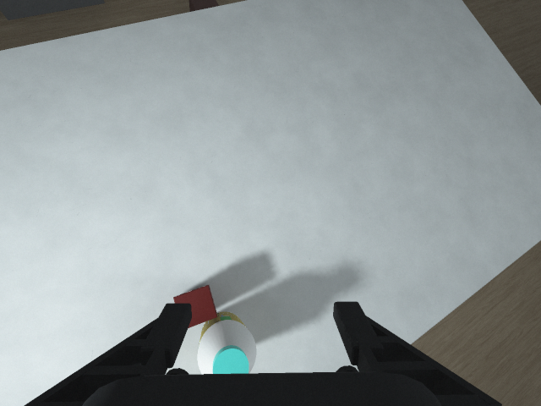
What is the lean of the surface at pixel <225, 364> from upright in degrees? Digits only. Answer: 90
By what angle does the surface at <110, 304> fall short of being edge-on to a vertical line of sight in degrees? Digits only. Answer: 90
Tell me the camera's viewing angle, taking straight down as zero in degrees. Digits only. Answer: 20
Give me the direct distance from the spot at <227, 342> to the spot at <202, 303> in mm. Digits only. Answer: 64
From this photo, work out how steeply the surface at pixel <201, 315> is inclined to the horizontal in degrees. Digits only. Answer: 0
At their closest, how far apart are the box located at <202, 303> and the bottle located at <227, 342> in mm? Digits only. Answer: 4
